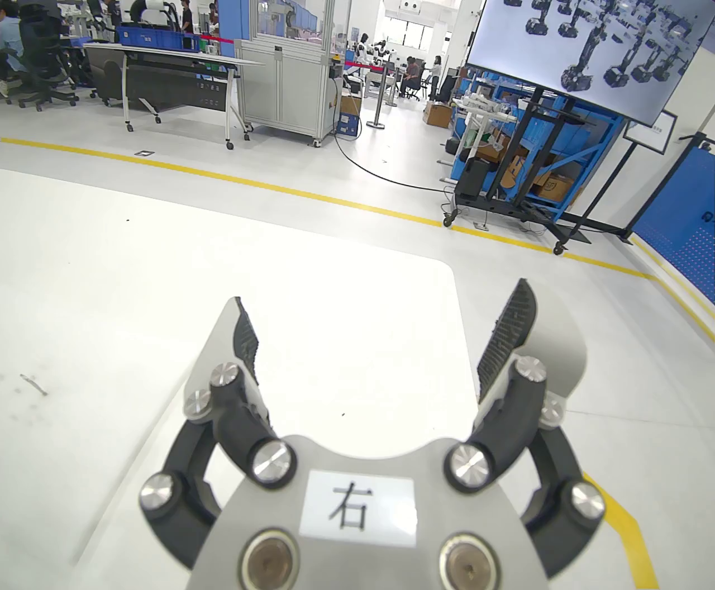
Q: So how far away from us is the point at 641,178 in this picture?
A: 218.3 cm
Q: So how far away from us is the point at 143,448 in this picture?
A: 22.5 cm
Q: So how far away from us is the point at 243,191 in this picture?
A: 194.3 cm
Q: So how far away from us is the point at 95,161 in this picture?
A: 191.3 cm
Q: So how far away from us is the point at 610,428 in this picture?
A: 99.6 cm
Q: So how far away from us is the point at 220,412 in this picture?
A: 7.3 cm
